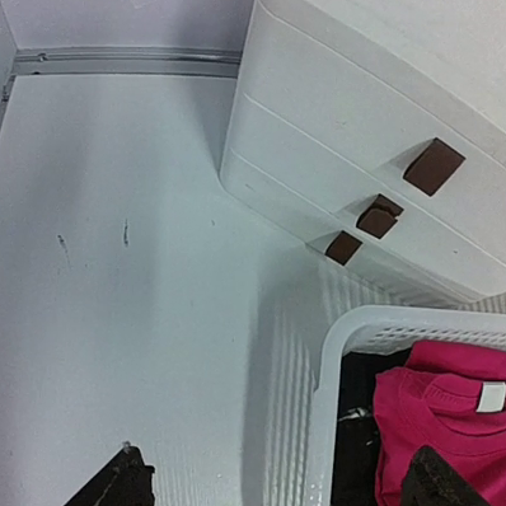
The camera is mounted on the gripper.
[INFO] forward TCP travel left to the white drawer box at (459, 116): 142 mm
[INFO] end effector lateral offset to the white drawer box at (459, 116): 88 mm to the right
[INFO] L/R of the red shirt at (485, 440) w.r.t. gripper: Right
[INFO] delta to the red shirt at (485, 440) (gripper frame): 175 mm to the right, 200 mm down and 159 mm forward
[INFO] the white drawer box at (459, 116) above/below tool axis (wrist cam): 63 mm up
